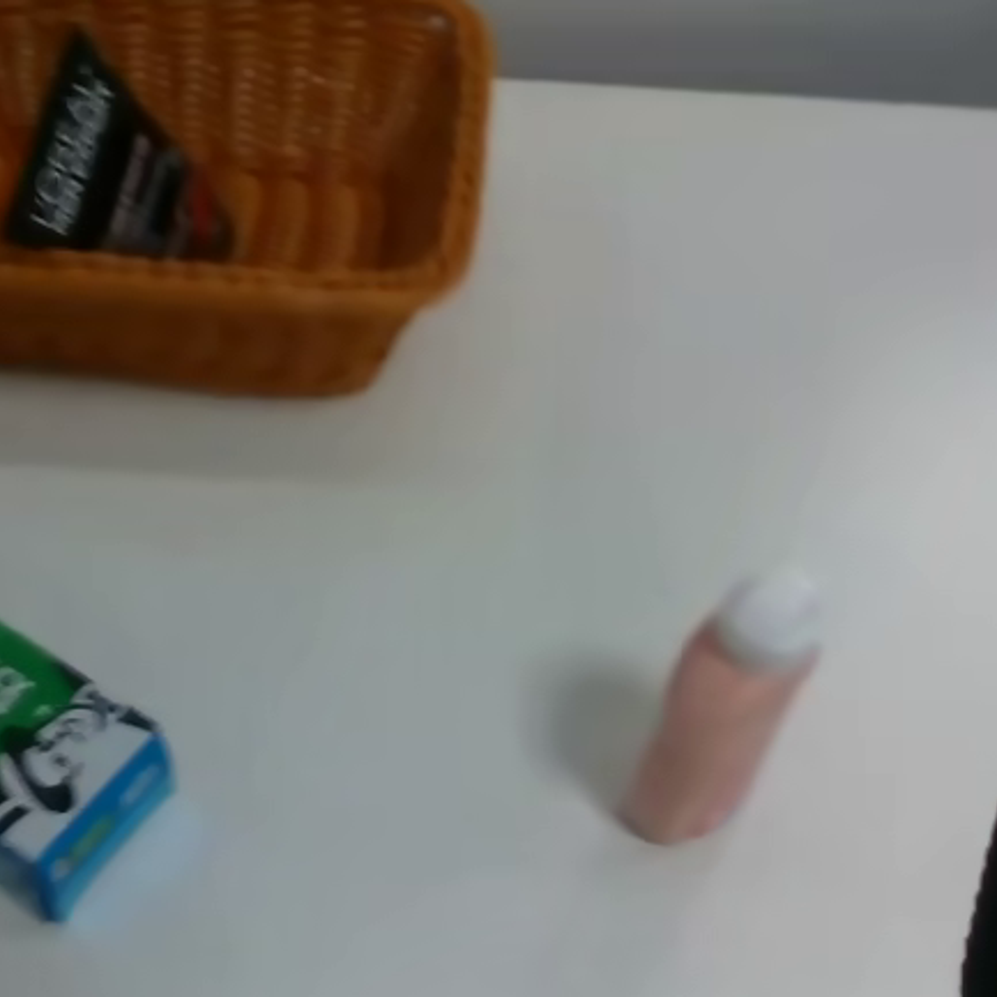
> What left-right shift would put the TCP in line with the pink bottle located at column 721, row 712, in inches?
Just about 3.6 inches right.
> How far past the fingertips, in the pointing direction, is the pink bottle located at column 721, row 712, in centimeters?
Still 24.9 centimeters.
